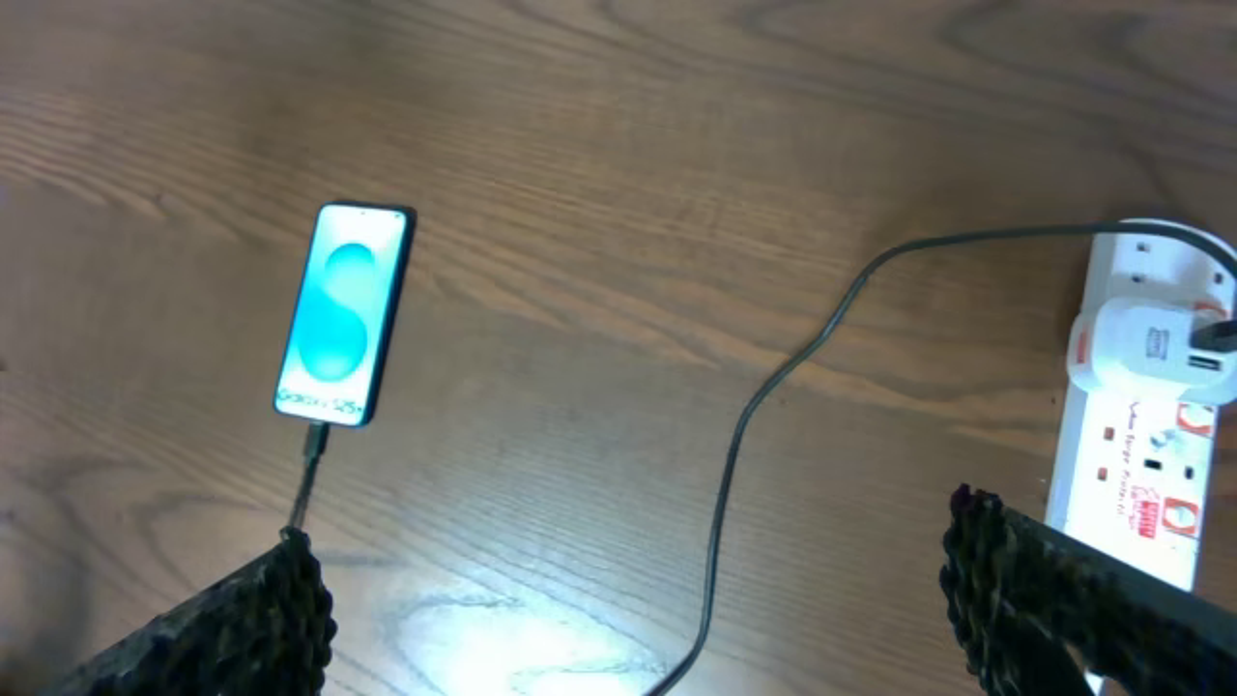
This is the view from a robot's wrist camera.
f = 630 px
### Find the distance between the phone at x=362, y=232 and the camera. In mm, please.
The phone at x=362, y=232 sits 452 millimetres from the camera.

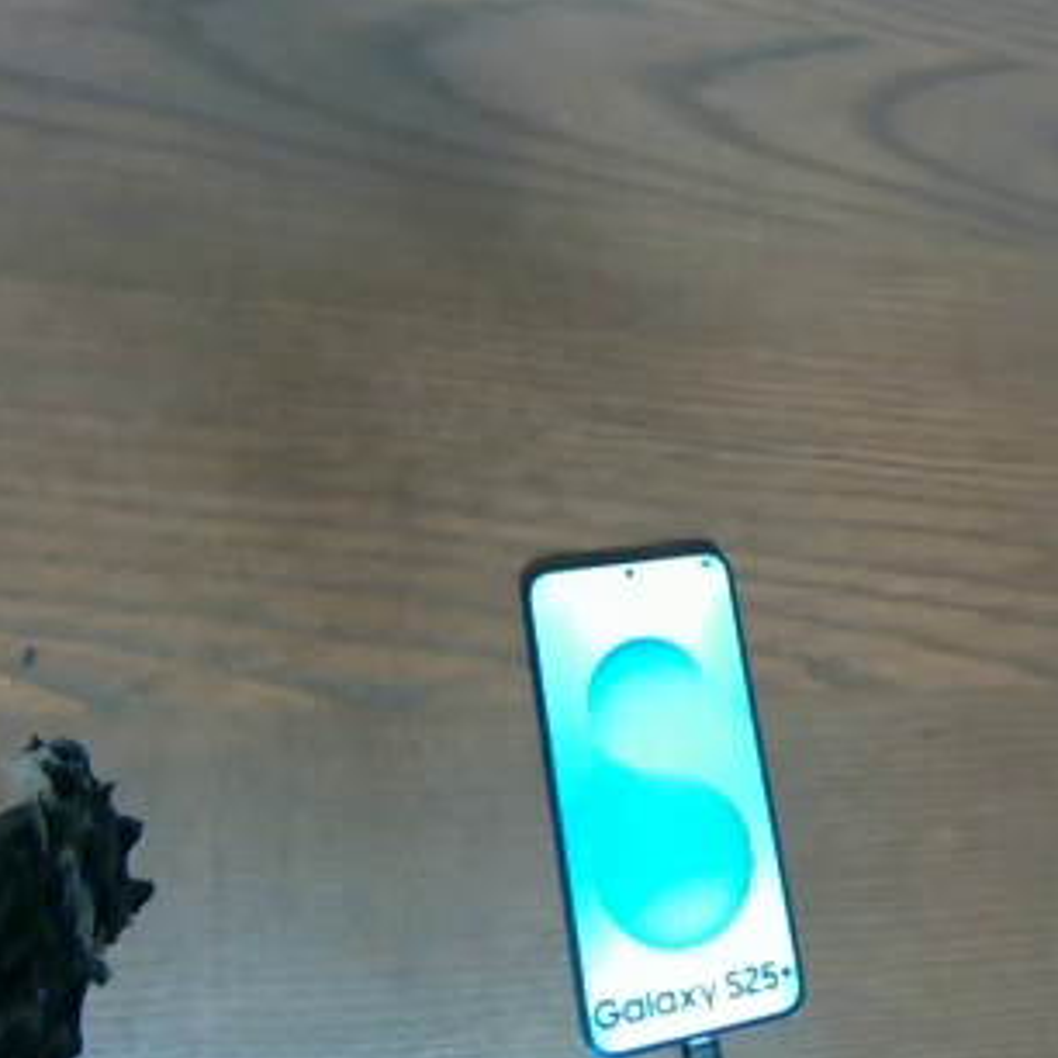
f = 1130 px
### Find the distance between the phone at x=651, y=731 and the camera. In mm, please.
The phone at x=651, y=731 sits 380 millimetres from the camera.

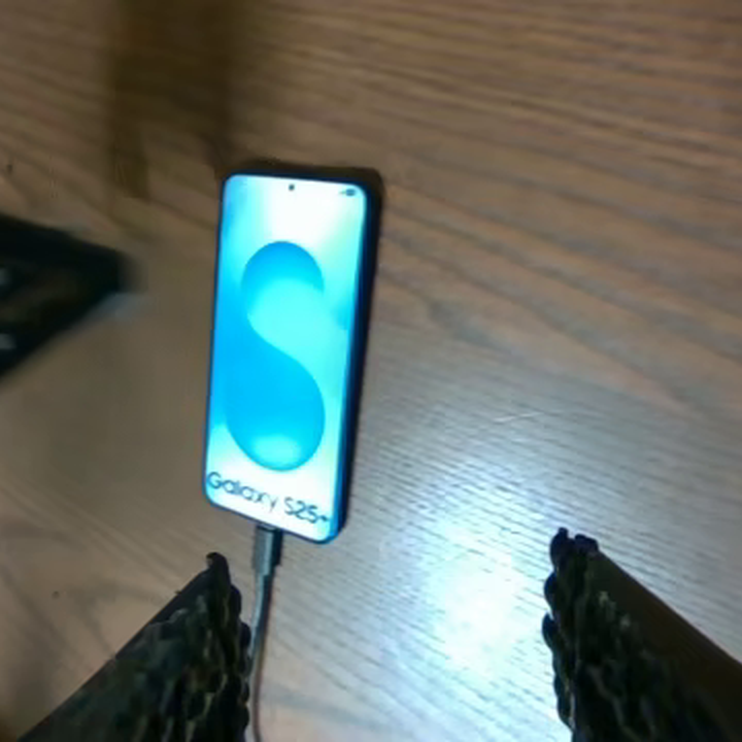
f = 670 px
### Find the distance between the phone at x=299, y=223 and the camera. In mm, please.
The phone at x=299, y=223 sits 278 millimetres from the camera.

